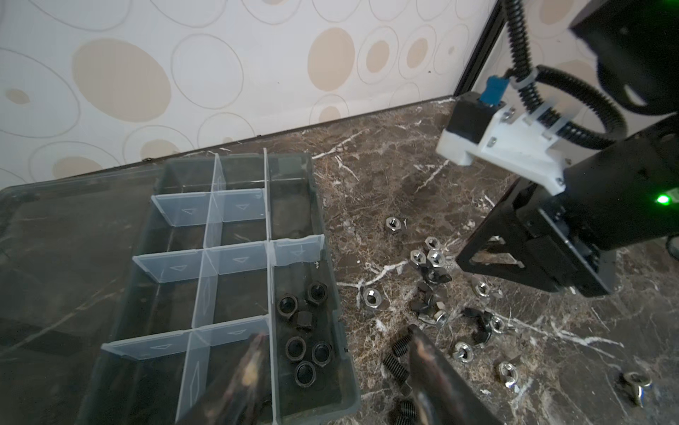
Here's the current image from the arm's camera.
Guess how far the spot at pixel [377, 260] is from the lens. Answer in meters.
0.322 meters
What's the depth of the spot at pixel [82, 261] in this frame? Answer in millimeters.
275 millimeters
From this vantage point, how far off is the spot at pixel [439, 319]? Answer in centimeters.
27.8 centimeters
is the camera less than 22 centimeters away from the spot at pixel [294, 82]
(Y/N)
N
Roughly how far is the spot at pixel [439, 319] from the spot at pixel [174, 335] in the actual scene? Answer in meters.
0.267 meters
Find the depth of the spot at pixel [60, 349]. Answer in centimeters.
22.5 centimeters
